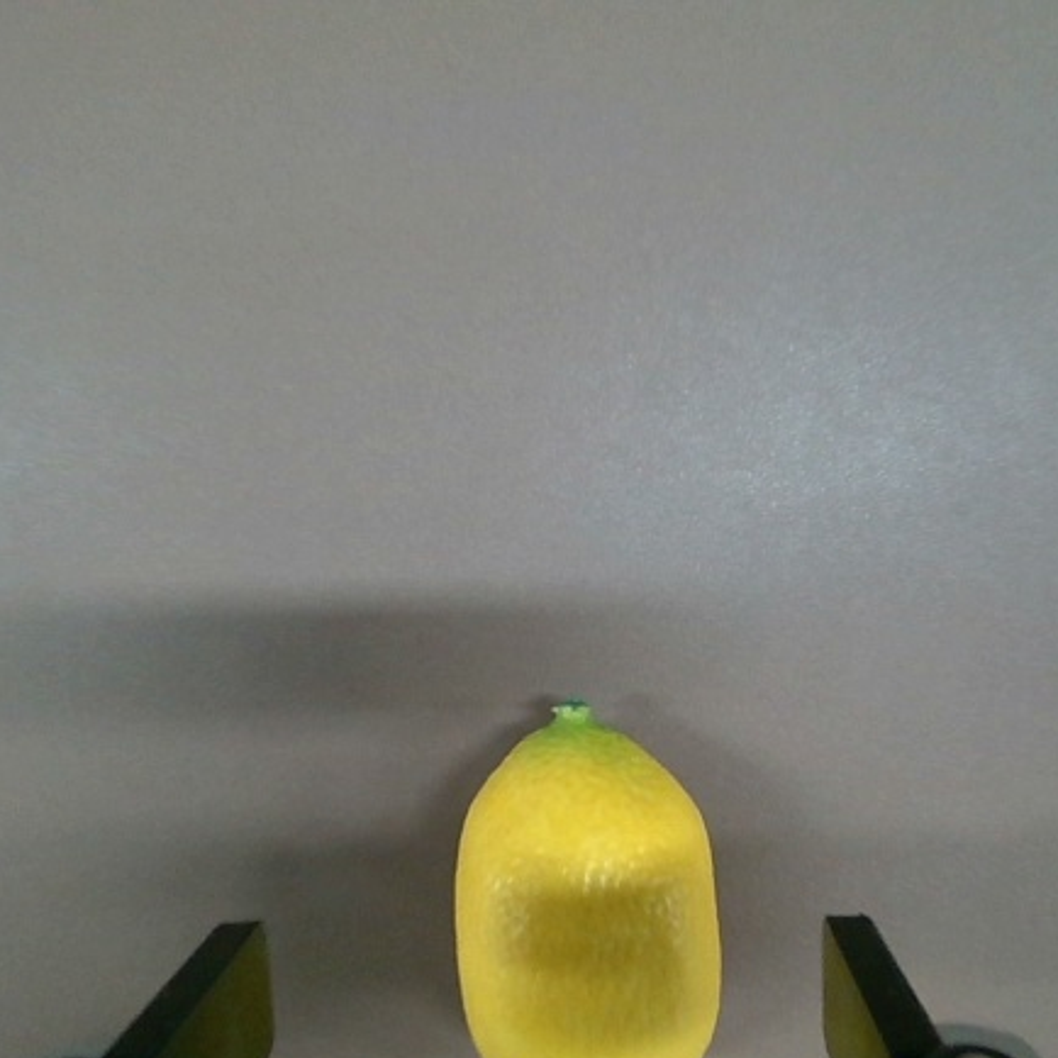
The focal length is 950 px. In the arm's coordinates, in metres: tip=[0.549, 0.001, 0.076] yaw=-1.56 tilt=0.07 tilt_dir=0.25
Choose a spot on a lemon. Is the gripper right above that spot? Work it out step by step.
Lemon: at (588, 912)
Spot straight below the gripper: (556, 883)
Gap right in the image ~ 0.007 m
Gap up in the image ~ -0.006 m
Image right, in the arm's axes = (cos(yaw), sin(yaw)) = (cos(-1.56), sin(-1.56)) = (0.011, -1.000)
Image up, in the arm's axes = (-sin(yaw), cos(yaw)) = (1.000, 0.011)
Move = gap right * image right + gap up * image up = 0.007 * (0.011, -1.000) + (-0.006) * (1.000, 0.011) = (-0.006, -0.007) m
New position = tip + move = (0.549, 0.001) + (-0.006, -0.007) = (0.543, -0.006) m
Length of the move = sqrt((-0.006)**2 + (-0.007)**2) = 0.009 m
Lined up (within 0.02 m)? 0.009 < 0.02, so yes
